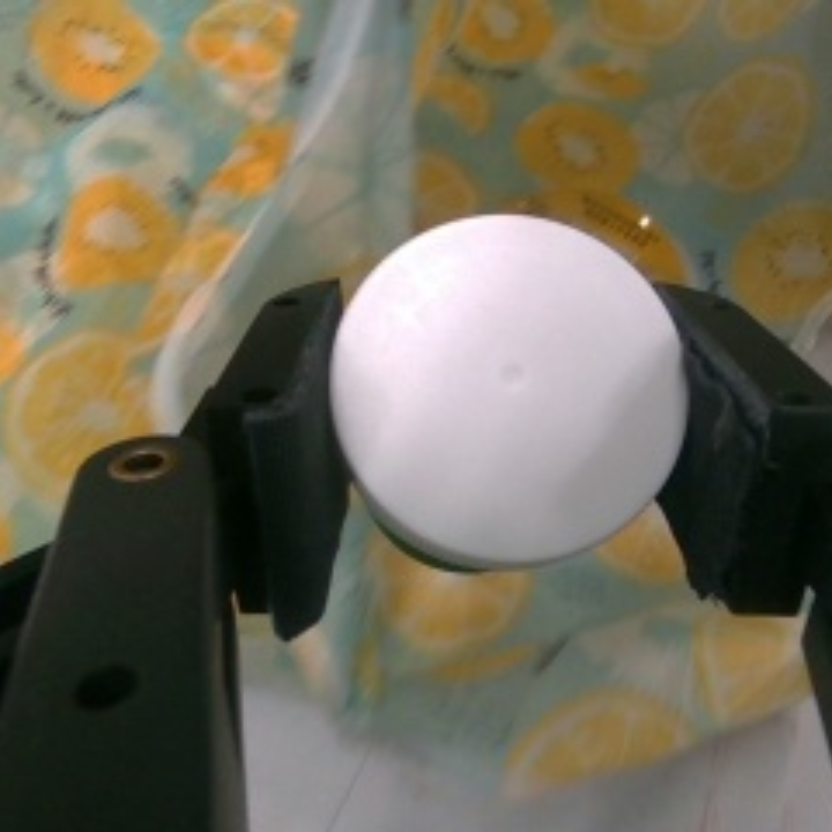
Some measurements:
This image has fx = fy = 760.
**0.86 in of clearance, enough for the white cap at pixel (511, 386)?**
No

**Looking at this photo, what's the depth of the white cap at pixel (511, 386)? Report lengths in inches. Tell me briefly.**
Looks like 3.0 in.

